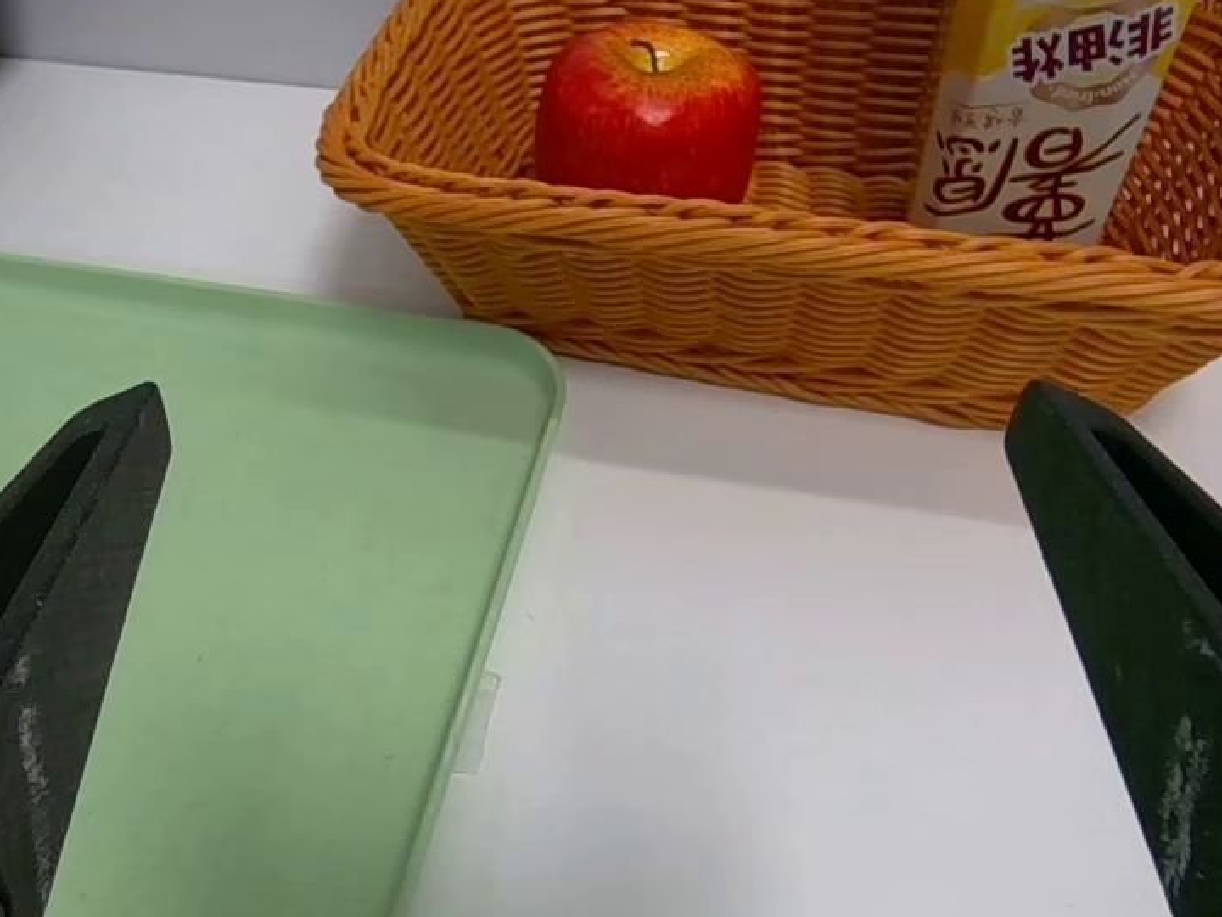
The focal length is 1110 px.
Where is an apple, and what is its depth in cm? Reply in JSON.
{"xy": [650, 90], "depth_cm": 36.1}
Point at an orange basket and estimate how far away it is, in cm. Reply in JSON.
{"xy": [786, 294], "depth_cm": 33.0}
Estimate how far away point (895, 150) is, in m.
0.439
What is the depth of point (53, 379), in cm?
40.4
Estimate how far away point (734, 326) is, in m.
0.356
